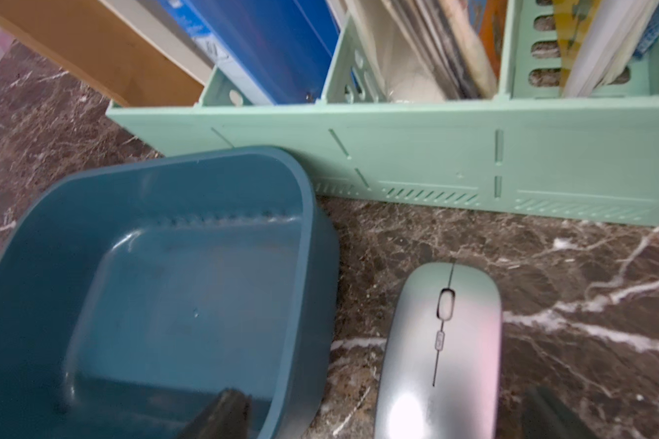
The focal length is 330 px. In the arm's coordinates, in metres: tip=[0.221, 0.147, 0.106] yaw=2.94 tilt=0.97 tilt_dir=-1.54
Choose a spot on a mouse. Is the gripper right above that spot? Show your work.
Mouse: pixel (437, 404)
Where the gripper would land: (428, 406)
Error right in the picture ~ 0.004 m
Error up in the picture ~ 0.001 m
Picture right, in the arm's axes = (cos(yaw), sin(yaw)) = (cos(2.94), sin(2.94)) = (-0.980, 0.200)
Picture up, in the arm's axes = (-sin(yaw), cos(yaw)) = (-0.200, -0.980)
Move = error right * picture right + error up * picture up = 0.004 * (-0.980, 0.200) + 0.001 * (-0.200, -0.980) = (-0.004, 0.000) m
New position = tip + move = (0.221, 0.147) + (-0.004, 0.000) = (0.217, 0.147) m
Length of the move = sqrt((-0.004)**2 + 0.000**2) = 0.004 m
Lined up (within 0.02 m)? 0.004 < 0.02, so yes
